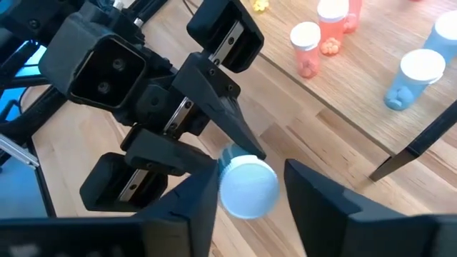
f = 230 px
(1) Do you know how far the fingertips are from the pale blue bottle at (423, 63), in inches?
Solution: 6.1
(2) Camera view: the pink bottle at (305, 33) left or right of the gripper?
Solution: right
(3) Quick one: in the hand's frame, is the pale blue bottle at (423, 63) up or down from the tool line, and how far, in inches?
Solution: 1.6 up
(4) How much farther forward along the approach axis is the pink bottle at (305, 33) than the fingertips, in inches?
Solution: 5.1
